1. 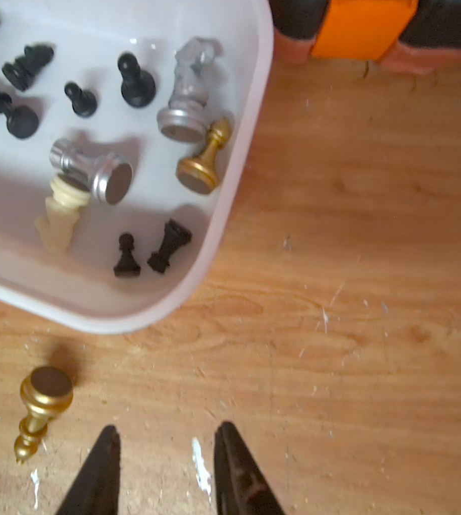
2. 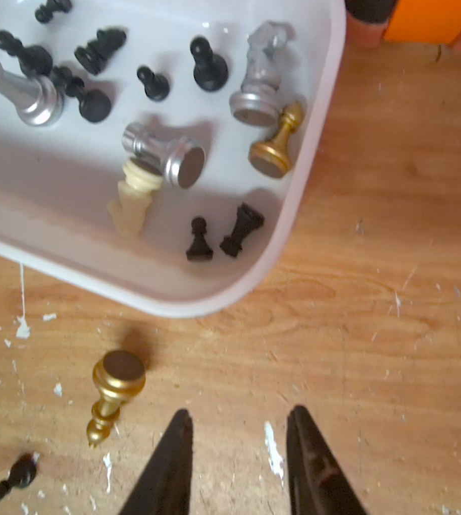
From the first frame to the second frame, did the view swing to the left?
yes
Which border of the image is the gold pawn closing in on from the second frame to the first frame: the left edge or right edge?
left edge
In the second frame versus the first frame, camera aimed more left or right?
left
